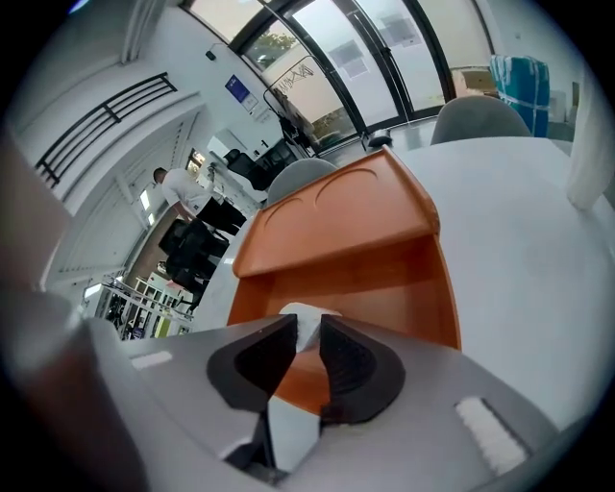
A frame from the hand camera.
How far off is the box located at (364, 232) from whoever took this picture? About 0.11 m
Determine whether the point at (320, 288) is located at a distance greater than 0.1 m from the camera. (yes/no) Yes
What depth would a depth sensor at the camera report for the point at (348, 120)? About 1.85 m
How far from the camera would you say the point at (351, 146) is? About 2.03 m
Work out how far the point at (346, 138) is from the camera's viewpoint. About 2.12 m
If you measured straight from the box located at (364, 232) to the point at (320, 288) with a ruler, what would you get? About 0.09 m
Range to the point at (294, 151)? About 2.29 m
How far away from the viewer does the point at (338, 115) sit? About 1.82 m
